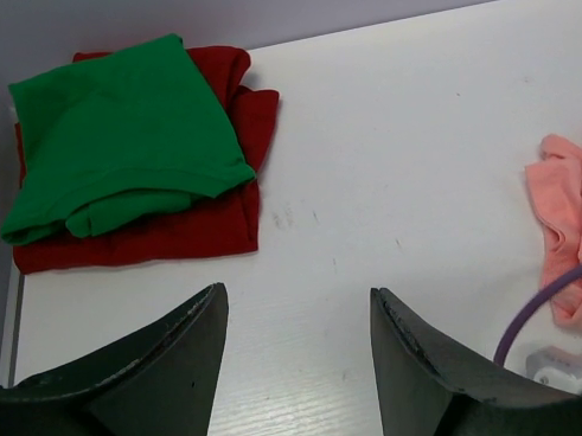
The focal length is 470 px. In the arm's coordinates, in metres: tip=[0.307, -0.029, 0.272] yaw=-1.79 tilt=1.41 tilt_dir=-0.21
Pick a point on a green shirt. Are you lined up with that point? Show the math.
Green shirt: at (128, 133)
Where the gripper would land if lowered vertically: (335, 423)
Error right in the image ≈ -0.199 m
Error up in the image ≈ 0.261 m
Image right, in the arm's axes = (cos(yaw), sin(yaw)) = (cos(-1.79), sin(-1.79)) = (-0.217, -0.976)
Image up, in the arm's axes = (-sin(yaw), cos(yaw)) = (0.976, -0.217)
Move = error right * image right + error up * image up = -0.199 * (-0.217, -0.976) + 0.261 * (0.976, -0.217) = (0.298, 0.138) m
New position = tip + move = (0.307, -0.029) + (0.298, 0.138) = (0.605, 0.109) m
Length of the move = sqrt(0.298^2 + 0.138^2) = 0.328 m
Lined up (within 0.02 m)? 0.328 >= 0.02, so no
